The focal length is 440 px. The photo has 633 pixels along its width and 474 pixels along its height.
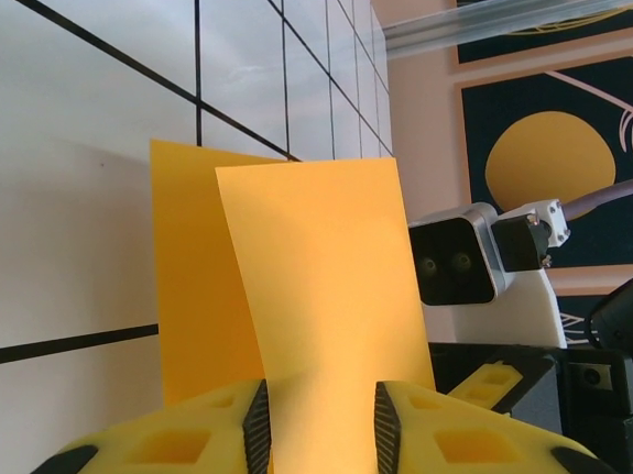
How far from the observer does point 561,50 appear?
2.213 feet

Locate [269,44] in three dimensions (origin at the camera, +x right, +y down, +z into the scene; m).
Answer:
(-0.030, -0.124, 0.280)

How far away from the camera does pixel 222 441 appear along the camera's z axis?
66 millimetres

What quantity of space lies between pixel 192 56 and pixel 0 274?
130 mm

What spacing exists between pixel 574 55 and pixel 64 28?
746 mm

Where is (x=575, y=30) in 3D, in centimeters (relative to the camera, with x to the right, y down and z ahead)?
(40.0, -32.0, 67.0)

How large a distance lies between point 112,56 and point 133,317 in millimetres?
93

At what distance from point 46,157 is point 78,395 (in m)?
0.072

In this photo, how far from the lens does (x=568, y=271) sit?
0.646m

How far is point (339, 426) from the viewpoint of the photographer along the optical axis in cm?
11.4

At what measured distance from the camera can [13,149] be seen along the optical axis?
11.8cm

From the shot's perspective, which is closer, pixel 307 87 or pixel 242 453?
pixel 242 453

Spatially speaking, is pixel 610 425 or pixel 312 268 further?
pixel 610 425

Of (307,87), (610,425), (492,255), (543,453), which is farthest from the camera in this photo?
(307,87)

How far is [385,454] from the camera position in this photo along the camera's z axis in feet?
0.285

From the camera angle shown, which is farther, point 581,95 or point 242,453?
point 581,95

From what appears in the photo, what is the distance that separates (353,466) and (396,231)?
0.070 meters

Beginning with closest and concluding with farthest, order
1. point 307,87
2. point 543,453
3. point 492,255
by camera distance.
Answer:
point 543,453
point 492,255
point 307,87

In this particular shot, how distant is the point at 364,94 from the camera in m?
0.527

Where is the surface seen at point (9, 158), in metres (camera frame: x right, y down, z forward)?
(-0.083, -0.021, 0.117)

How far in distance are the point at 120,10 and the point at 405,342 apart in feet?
0.509

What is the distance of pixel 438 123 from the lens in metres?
0.725

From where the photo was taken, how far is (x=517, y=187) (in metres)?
0.678
